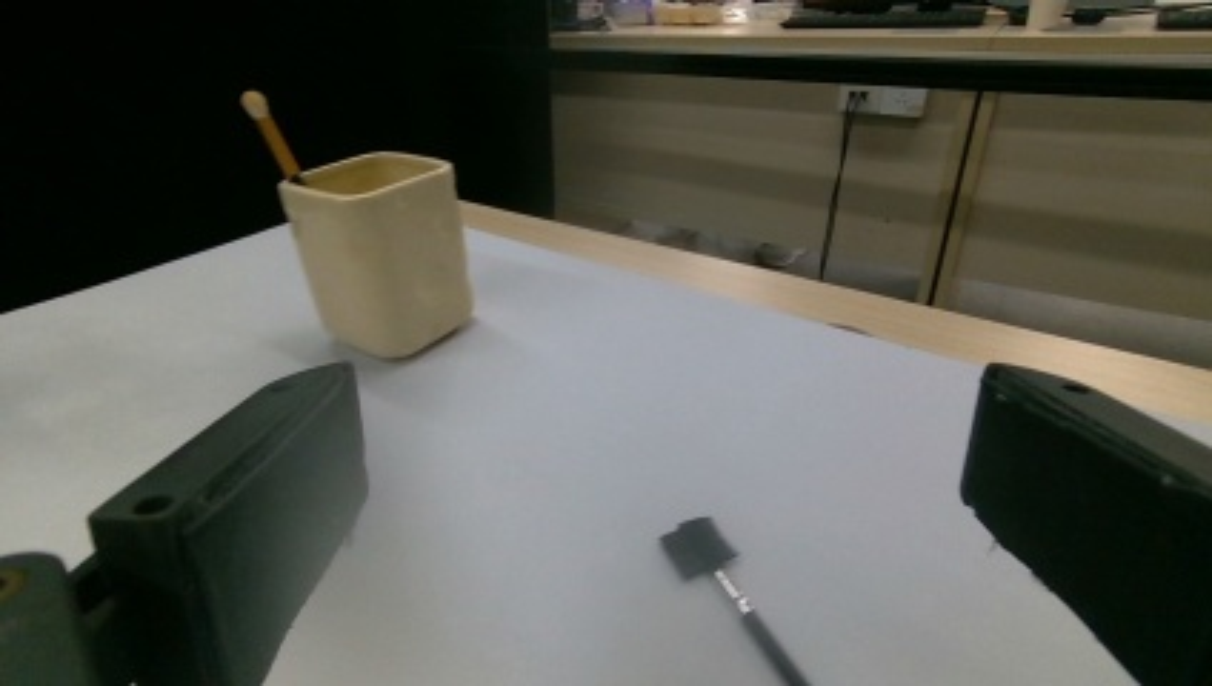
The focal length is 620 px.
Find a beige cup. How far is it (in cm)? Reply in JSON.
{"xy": [373, 207], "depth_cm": 34.0}
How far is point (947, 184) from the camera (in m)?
1.292
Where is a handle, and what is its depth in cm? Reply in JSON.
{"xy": [756, 624], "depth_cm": 22.3}
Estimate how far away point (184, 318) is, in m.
0.465
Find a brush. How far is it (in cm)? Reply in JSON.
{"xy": [696, 547], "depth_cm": 25.4}
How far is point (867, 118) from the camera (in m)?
1.314
